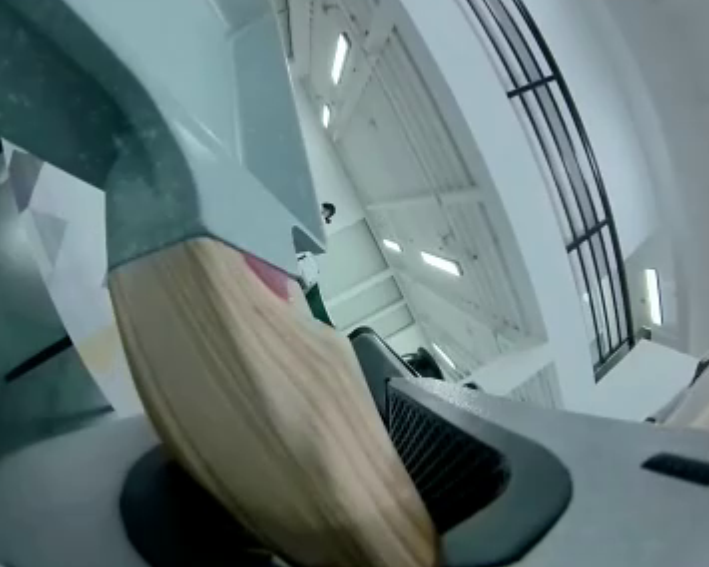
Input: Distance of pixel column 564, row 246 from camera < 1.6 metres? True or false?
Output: false
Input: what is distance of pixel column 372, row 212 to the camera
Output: approximately 7.01 metres
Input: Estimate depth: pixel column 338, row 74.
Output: approximately 3.57 metres
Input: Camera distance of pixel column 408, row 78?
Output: approximately 2.77 metres
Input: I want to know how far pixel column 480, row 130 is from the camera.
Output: approximately 2.03 metres
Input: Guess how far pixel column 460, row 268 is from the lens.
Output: approximately 3.90 metres
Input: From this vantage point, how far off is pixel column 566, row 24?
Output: approximately 2.13 metres
